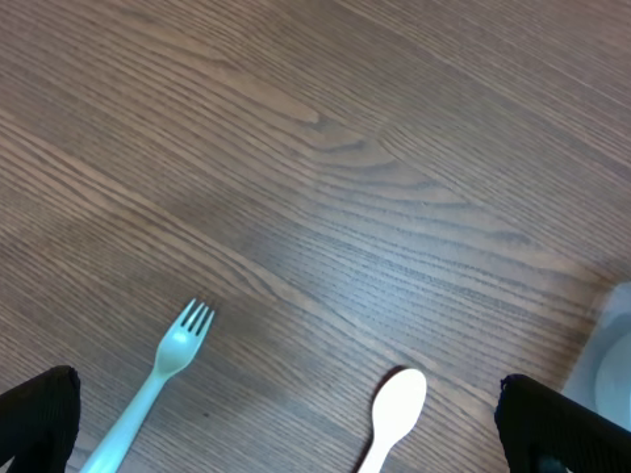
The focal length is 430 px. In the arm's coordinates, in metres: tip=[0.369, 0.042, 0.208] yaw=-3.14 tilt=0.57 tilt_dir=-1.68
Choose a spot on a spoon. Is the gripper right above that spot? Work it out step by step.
Spoon: pixel (400, 398)
Going straight down, the gripper lands at: (267, 317)
Offset right in the picture ≈ 0.096 m
Offset up in the picture ≈ -0.057 m
Picture right, in the arm's axes = (cos(yaw), sin(yaw)) = (cos(-3.14), sin(-3.14)) = (-1.000, -0.002)
Picture up, in the arm's axes = (-sin(yaw), cos(yaw)) = (0.002, -1.000)
Move = offset right × picture right + offset up × picture up = 0.096 × (-1.000, -0.002) + (-0.057) × (0.002, -1.000) = (-0.096, 0.057) m
Goal = tip + move = (0.369, 0.042) + (-0.096, 0.057) = (0.273, 0.099) m
Length of the move = √((-0.096)² + 0.057²) = 0.112 m
Lined up (within 0.02 m)? 0.112 ≥ 0.02, so no
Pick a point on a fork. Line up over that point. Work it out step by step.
Fork: pixel (183, 339)
Going straight down, the gripper lands at: (267, 317)
Offset right in the picture ≈ -0.058 m
Offset up in the picture ≈ -0.016 m
Picture right, in the arm's axes = (cos(yaw), sin(yaw)) = (cos(-3.14), sin(-3.14)) = (-1.000, -0.002)
Picture up, in the arm's axes = (-sin(yaw), cos(yaw)) = (0.002, -1.000)
Move = offset right × picture right + offset up × picture up = -0.058 × (-1.000, -0.002) + (-0.016) × (0.002, -1.000) = (0.058, 0.016) m
Goal = tip + move = (0.369, 0.042) + (0.058, 0.016) = (0.427, 0.058) m
Length of the move = √(0.058² + 0.016²) = 0.060 m
Lined up already (within 0.02 m)? 0.060 ≥ 0.02, so no
